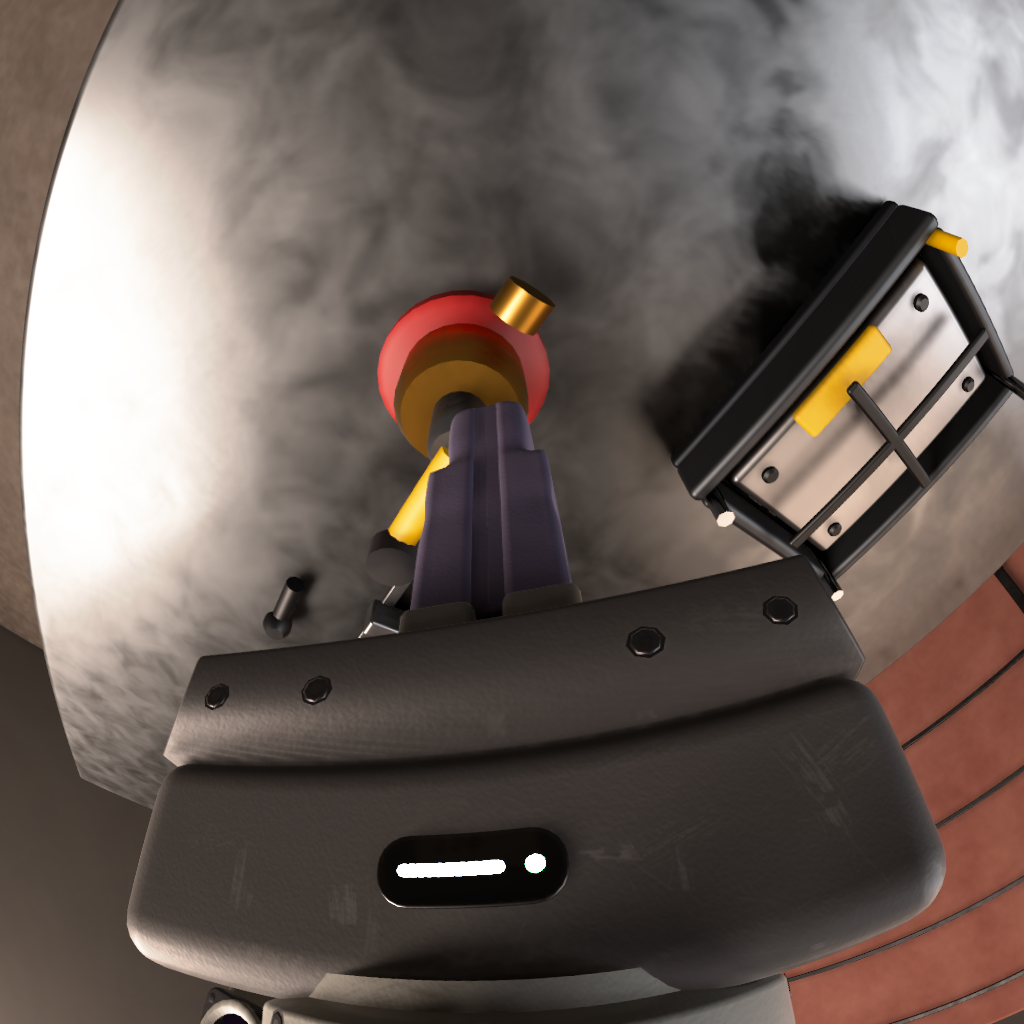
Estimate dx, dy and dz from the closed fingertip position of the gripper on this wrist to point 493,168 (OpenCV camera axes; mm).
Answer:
(-5, -160, 82)

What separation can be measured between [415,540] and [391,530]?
0.042 ft

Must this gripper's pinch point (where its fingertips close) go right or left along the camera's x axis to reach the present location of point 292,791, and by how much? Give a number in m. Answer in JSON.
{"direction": "left", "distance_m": 0.021}

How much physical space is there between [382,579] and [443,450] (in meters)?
0.072

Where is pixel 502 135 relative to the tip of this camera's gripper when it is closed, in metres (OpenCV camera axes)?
(0.000, -0.174, 0.071)

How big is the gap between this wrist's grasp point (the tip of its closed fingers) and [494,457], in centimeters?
3.2

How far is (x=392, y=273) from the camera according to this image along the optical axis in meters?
0.267

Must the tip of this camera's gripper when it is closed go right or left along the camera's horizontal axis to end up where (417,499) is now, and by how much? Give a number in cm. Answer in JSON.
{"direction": "left", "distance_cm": 3.9}

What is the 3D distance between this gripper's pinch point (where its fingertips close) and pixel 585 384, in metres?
0.180

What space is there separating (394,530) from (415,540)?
0.037 ft

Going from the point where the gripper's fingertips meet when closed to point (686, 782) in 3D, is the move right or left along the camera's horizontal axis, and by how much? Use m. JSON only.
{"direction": "right", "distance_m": 0.022}

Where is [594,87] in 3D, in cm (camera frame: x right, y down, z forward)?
(4.2, -21.8, 20.7)

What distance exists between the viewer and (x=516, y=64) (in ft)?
0.652

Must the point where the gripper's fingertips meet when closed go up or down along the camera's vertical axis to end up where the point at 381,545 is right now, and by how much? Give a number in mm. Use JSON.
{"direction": "down", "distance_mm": 35}

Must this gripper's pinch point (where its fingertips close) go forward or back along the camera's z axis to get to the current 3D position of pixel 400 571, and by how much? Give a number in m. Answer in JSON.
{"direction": "forward", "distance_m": 0.095}

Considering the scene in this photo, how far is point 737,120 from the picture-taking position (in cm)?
21.5

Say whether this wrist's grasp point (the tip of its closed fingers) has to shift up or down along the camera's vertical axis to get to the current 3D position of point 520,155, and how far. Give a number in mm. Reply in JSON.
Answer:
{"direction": "up", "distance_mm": 166}

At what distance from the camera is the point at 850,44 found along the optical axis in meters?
0.174

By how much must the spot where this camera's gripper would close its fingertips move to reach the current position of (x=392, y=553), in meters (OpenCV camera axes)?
(-0.052, 0.038, 0.091)

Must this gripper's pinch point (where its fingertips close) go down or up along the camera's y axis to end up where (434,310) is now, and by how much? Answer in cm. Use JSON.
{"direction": "up", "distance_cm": 8.9}
